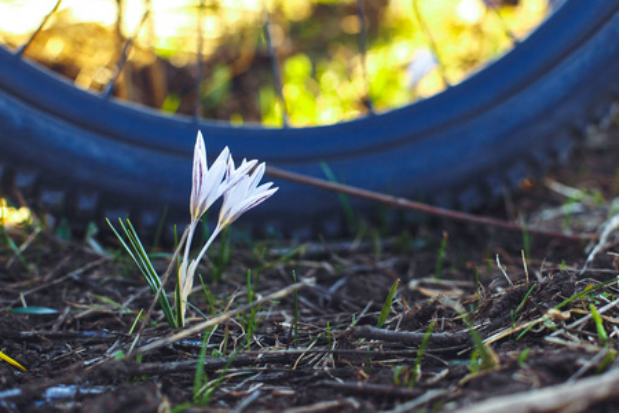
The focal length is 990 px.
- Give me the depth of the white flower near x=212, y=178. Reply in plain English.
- 436 millimeters from the camera.
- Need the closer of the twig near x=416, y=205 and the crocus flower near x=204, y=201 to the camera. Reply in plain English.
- Should be the crocus flower.
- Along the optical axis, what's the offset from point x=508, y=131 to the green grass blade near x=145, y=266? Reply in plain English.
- Looks like -162 millimeters.
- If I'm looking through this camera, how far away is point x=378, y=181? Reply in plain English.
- 619 millimeters, roughly.
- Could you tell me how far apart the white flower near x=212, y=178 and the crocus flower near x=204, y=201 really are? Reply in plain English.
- About 11 millimeters apart.
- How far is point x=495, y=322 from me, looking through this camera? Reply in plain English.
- Roughly 444 millimeters from the viewpoint.
